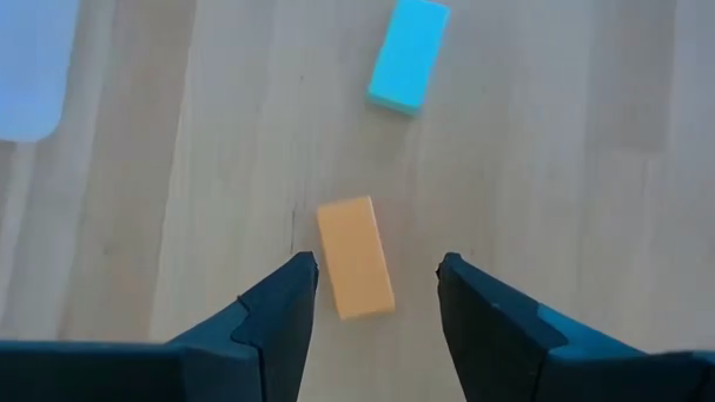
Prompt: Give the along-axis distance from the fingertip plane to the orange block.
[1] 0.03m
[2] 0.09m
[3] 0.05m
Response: [2] 0.09m

